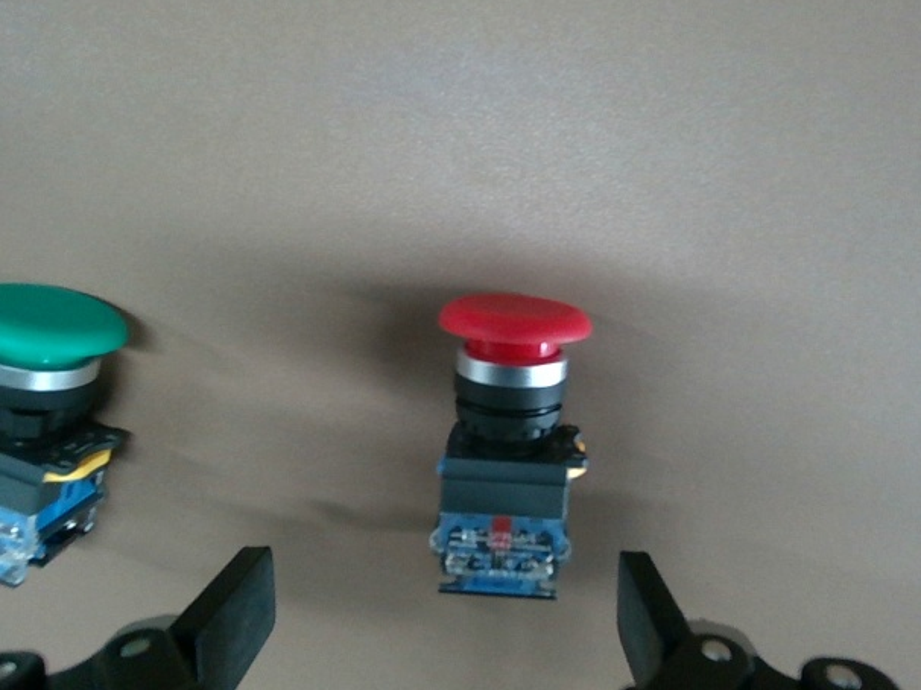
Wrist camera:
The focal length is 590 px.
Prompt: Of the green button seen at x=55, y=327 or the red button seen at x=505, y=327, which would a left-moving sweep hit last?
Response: The green button

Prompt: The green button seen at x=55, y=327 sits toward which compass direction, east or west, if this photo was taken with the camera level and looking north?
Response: West

